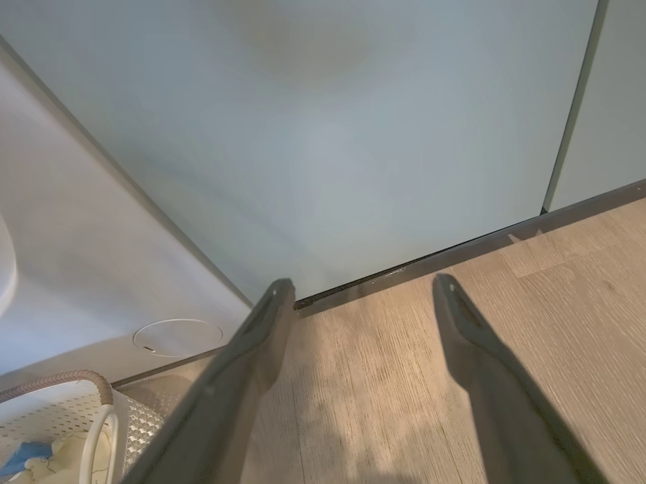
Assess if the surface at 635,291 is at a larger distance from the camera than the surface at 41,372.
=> no
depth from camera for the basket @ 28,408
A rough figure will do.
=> ~0.47m
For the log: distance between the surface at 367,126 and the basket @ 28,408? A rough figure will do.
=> ~0.56m
